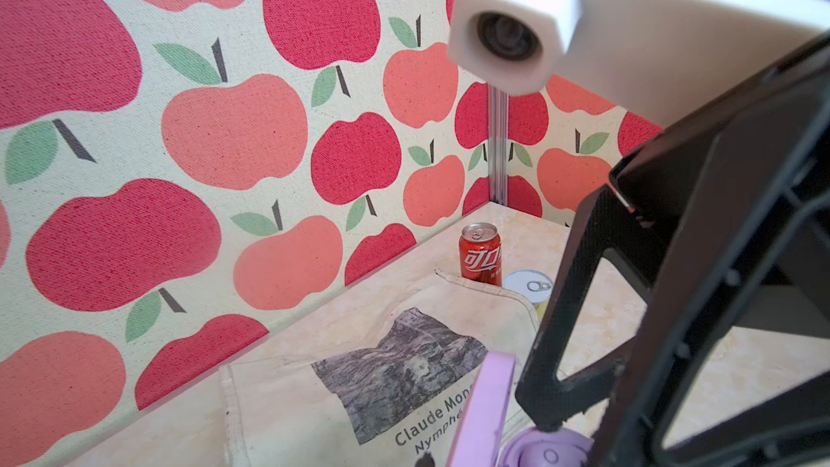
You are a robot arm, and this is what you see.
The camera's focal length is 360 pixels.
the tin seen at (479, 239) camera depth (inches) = 21
